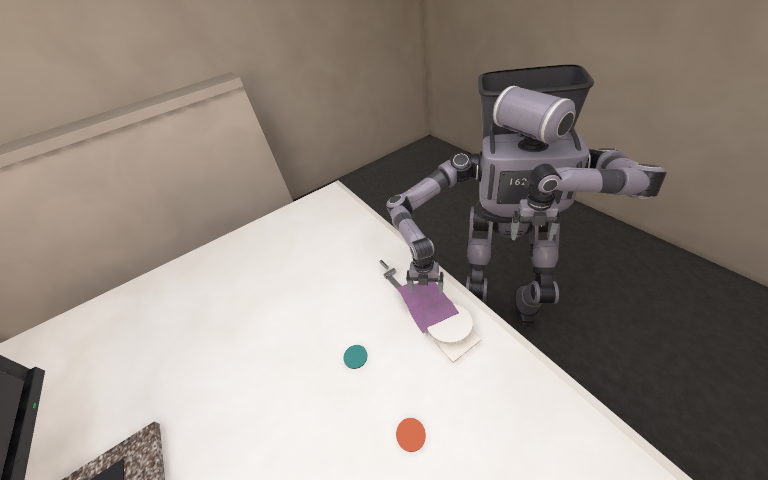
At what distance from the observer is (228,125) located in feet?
6.43

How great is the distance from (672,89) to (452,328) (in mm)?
1884

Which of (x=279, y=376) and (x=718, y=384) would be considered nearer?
(x=279, y=376)

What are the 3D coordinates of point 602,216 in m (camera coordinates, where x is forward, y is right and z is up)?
(2.393, 1.664, 0.179)

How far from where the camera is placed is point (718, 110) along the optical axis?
1.62m

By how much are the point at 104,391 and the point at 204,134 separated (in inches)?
56.03

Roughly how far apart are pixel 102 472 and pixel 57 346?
72.5 cm

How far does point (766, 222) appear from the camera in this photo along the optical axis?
1679mm

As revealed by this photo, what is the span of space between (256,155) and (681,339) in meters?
2.74

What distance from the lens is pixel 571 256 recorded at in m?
2.17

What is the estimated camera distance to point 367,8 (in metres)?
2.65

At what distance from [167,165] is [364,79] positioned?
1873mm

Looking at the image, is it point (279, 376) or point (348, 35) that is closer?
point (279, 376)

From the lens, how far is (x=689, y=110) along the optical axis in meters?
1.72

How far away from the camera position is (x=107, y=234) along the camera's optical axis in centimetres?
189.9

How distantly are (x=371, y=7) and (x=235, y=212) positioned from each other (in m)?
2.05

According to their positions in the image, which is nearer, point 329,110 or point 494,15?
point 494,15

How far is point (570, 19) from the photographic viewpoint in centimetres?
197.6

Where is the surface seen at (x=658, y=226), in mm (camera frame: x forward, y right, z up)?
(2136, 1866, 92)

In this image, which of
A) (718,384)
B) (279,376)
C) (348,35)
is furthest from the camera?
(348,35)

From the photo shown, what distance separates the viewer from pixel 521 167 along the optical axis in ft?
3.63

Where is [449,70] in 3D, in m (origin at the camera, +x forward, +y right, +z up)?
(3.013, 0.628, 1.626)

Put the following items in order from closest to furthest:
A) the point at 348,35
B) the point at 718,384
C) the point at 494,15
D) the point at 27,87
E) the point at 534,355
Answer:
1. the point at 534,355
2. the point at 718,384
3. the point at 27,87
4. the point at 494,15
5. the point at 348,35
